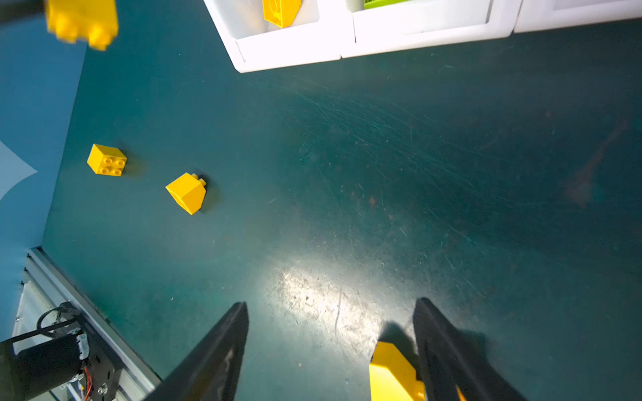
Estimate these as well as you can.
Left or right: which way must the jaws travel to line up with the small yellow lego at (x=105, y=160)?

left

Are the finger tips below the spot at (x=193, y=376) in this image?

no

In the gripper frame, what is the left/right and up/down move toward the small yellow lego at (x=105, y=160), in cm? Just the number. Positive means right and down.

-33.6, 2.5

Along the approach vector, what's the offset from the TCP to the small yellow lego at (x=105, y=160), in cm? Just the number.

26.4

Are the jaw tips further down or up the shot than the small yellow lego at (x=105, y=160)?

down

